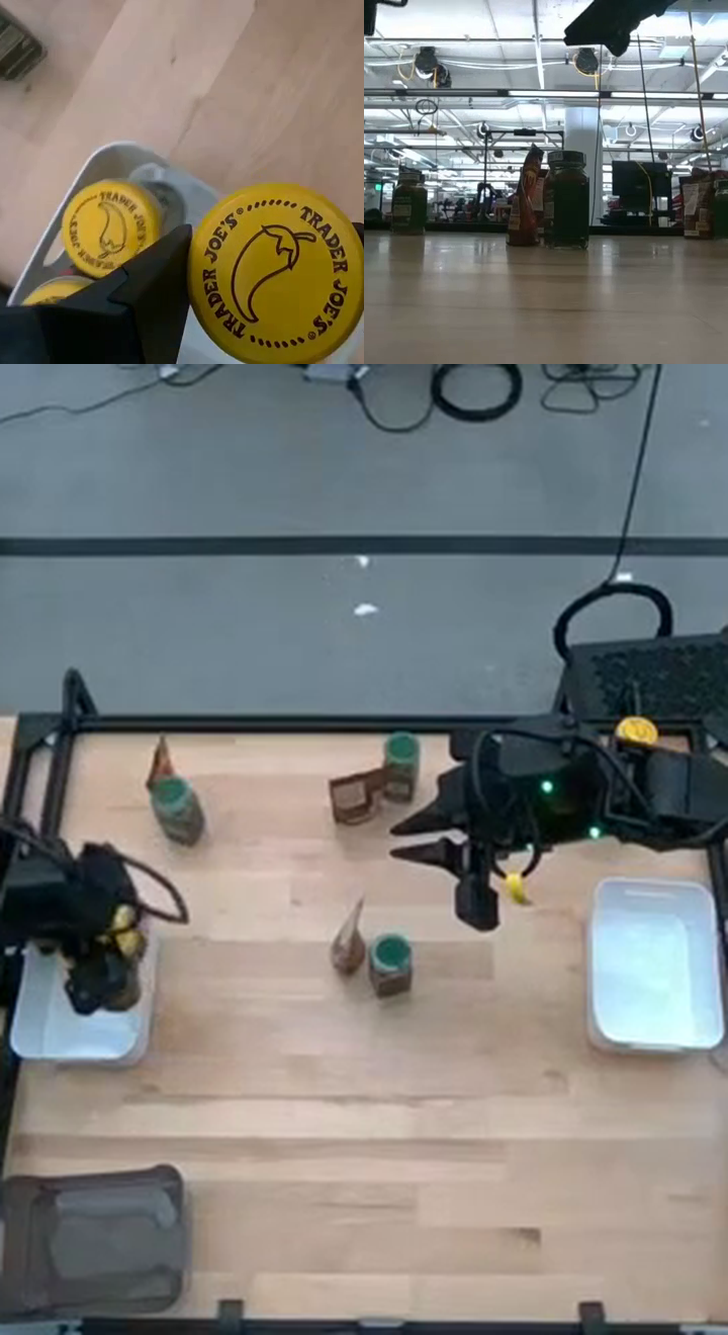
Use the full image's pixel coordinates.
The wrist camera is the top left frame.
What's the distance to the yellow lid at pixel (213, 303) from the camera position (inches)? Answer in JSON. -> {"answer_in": 3.2}
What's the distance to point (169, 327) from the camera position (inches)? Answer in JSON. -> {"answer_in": 3.2}
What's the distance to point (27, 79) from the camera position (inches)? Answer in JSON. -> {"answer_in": 11.2}
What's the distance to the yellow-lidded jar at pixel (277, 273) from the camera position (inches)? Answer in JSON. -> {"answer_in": 3.1}
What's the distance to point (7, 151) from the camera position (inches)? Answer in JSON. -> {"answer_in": 11.3}
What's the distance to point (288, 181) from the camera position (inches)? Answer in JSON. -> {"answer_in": 10.4}
